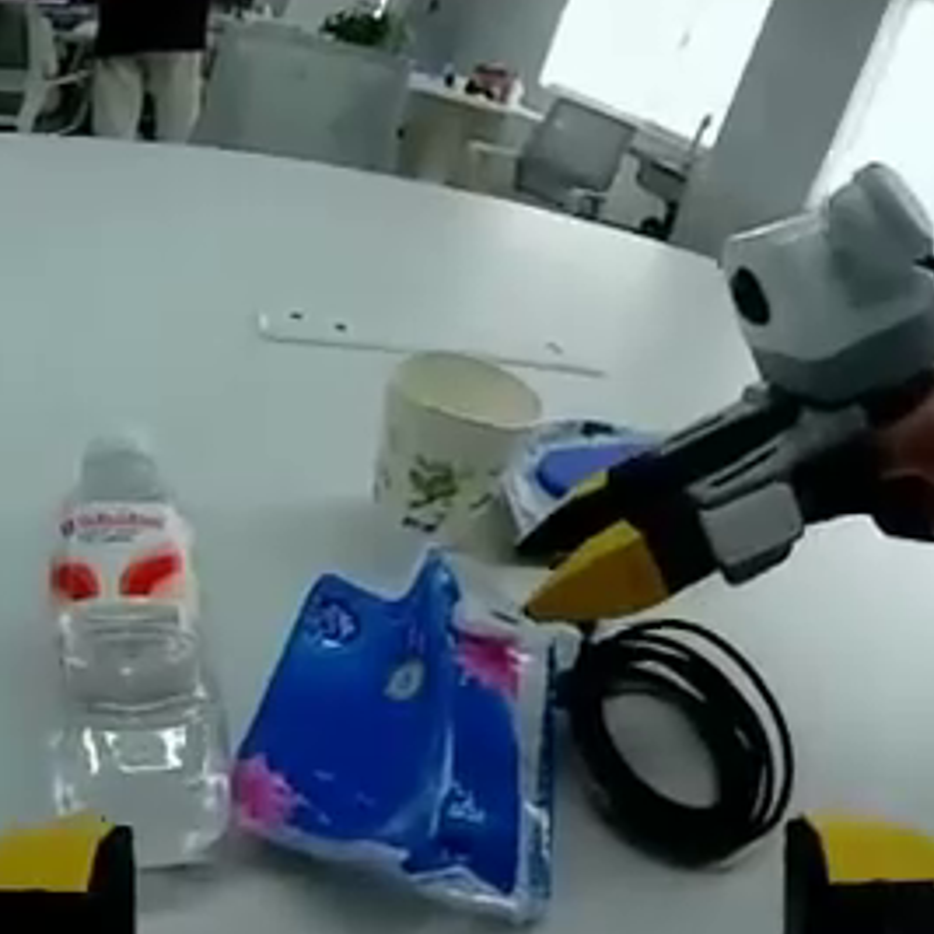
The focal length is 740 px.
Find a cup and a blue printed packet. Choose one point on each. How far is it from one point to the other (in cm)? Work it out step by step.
Cup: pixel (449, 460), depth ≈ 31.9 cm
Blue printed packet: pixel (393, 757), depth ≈ 23.9 cm
Gap across the image ≈ 10.7 cm
Depth gap = 31.9 − 23.9 = 8.0 cm
Total distance = √(gap across the image² + depth gap²) = √(10.7² + 8.0²) = 13.4 cm
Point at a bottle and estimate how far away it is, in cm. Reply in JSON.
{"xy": [138, 757], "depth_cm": 18.6}
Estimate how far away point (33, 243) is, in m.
0.511
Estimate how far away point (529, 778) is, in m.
0.254
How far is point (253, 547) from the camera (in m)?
0.322
